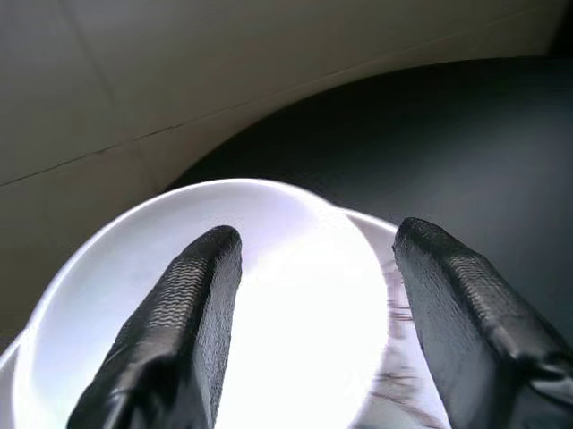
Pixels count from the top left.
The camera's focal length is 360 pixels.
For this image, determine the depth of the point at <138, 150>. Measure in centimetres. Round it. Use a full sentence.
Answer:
The point at <138, 150> lies at roughly 34 cm from the camera.
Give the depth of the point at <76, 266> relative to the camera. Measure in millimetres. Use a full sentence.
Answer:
In camera coordinates, the point at <76, 266> has a depth of 159 mm.
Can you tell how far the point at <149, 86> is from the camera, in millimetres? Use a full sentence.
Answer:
The point at <149, 86> is at a depth of 304 mm.
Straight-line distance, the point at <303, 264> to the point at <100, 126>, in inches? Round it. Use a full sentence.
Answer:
A straight line from the point at <303, 264> to the point at <100, 126> would be 9 in long.
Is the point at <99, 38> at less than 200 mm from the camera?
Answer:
No.
